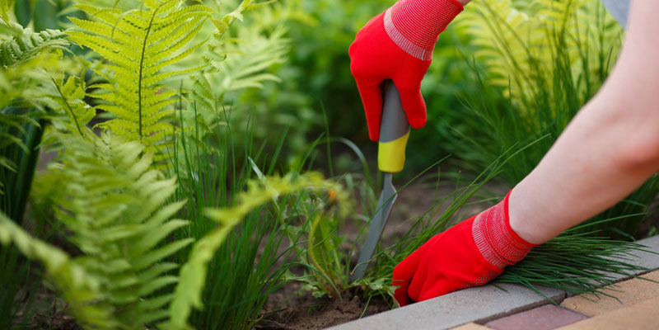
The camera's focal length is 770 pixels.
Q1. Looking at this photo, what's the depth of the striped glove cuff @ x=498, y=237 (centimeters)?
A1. The depth is 87.8 cm.

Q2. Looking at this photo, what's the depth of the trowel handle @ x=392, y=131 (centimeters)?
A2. The depth is 98.9 cm.

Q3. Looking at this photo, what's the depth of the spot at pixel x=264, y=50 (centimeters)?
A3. The depth is 133.3 cm.

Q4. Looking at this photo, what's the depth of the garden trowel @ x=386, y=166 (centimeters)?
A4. The depth is 99.6 cm.

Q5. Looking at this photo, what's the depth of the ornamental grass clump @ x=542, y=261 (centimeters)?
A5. The depth is 93.2 cm.

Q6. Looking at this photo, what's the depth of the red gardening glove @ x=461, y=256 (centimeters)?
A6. The depth is 90.4 cm.

